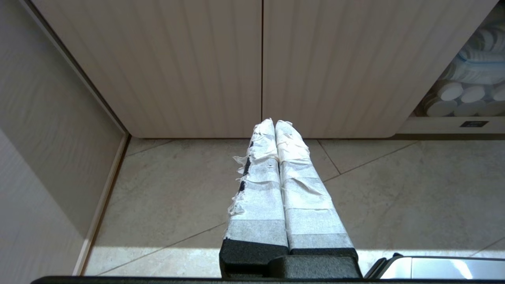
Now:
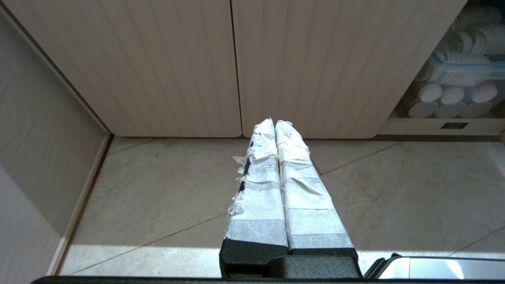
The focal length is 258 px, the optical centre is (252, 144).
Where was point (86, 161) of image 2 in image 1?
[107, 163]
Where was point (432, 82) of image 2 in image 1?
[453, 80]
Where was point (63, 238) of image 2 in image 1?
[86, 240]
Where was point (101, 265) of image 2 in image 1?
[125, 267]
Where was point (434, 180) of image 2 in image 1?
[454, 178]
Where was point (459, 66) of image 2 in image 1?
[482, 64]
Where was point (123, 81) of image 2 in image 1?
[147, 82]
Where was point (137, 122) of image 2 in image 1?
[157, 124]
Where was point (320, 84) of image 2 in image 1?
[343, 83]
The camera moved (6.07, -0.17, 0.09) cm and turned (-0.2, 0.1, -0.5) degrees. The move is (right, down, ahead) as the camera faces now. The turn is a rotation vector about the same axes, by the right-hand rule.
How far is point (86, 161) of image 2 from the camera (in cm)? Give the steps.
Match in image 1: (107, 163)
Lens distortion: small
Without the rotation = (107, 163) rotated by (0.2, -0.1, 0.5) degrees = (106, 161)
Disparity in x = 106 − 86 = 20 px
Pixels from centre = 106 − 252 = -146 px
Depth = (focal length × move right − pixels from centre × move ahead) / disparity = (258 × 6.07 − (-146) × 0.09) / 20 = (1566.06 − (-13.14)) / 20 = 1579.2 / 20 = 79.0 cm
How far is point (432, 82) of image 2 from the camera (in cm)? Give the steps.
Match in image 1: (453, 80)
Lens distortion: small
Without the rotation = (453, 80) rotated by (0.2, -0.1, 0.5) degrees = (453, 81)
Disparity in x = 453 − 432 = 21 px
Pixels from centre = 453 − 252 = 201 px
Depth = (focal length × move right − pixels from centre × move ahead) / disparity = (258 × 6.07 − 201 × 0.09) / 21 = (1566.06 − 18.09) / 21 = 1547.97 / 21 = 73.7 cm
